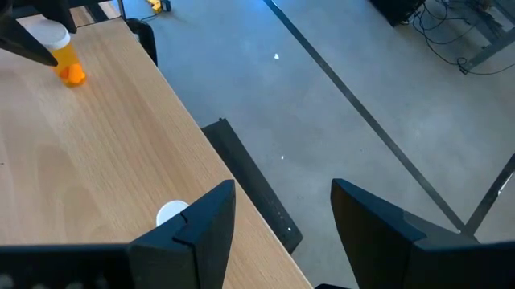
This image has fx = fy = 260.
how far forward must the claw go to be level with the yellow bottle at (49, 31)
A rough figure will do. ~134 mm.
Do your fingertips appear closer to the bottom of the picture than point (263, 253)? No.
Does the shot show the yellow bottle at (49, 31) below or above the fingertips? Above.
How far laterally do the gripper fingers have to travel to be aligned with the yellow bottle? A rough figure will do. Left by 186 mm.
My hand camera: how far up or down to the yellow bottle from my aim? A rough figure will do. Up by 68 mm.
